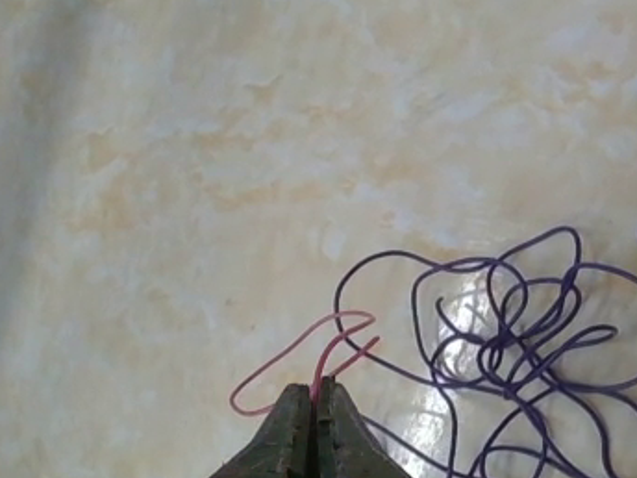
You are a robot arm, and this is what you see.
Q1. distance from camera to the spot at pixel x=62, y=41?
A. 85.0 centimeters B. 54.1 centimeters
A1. B. 54.1 centimeters

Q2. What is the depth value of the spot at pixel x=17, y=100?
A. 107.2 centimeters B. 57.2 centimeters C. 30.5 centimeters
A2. B. 57.2 centimeters

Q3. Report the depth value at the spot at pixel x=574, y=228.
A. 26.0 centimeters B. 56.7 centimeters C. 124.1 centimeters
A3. A. 26.0 centimeters

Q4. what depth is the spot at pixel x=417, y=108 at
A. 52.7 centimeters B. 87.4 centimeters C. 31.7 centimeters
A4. C. 31.7 centimeters

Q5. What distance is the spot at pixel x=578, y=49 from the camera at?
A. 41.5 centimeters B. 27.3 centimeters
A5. B. 27.3 centimeters

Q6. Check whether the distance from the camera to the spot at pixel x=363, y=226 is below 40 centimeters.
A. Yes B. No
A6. A. Yes

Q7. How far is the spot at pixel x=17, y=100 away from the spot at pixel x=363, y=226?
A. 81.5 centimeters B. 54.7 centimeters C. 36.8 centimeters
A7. C. 36.8 centimeters

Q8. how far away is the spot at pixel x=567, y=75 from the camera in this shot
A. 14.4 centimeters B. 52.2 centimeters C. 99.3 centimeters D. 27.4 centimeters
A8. D. 27.4 centimeters

